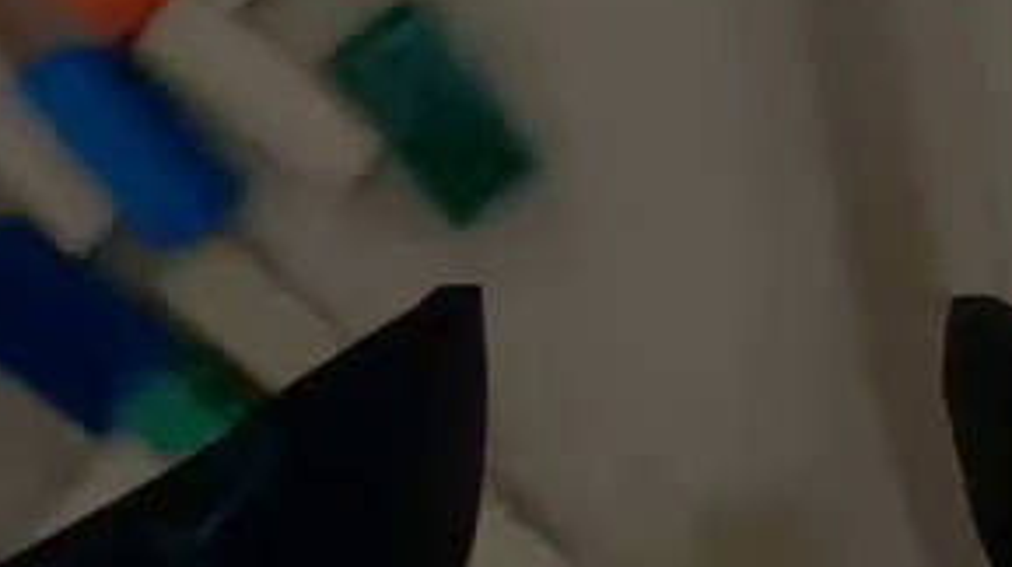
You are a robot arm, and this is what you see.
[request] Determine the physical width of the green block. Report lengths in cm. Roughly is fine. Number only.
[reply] 3
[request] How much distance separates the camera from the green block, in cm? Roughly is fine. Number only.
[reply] 33
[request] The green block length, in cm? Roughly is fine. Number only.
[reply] 7
